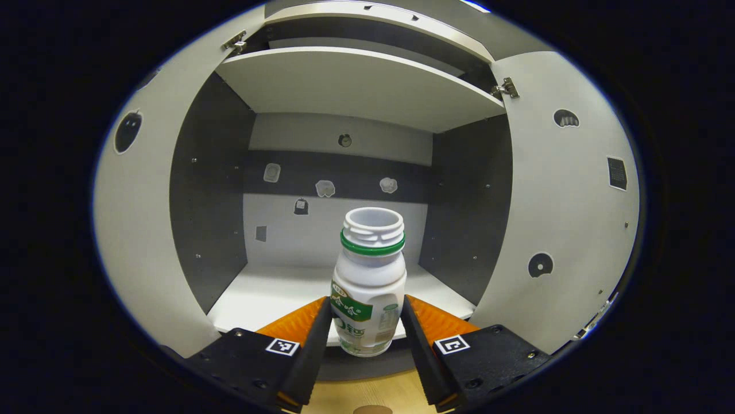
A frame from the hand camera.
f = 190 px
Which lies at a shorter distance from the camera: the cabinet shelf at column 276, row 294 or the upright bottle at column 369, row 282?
upright bottle

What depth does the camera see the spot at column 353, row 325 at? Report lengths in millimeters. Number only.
111

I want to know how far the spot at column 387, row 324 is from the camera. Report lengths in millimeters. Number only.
115

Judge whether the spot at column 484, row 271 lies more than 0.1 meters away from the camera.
Yes

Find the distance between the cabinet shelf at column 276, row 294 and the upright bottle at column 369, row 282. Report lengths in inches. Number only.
12.2

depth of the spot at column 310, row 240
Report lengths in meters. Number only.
0.446

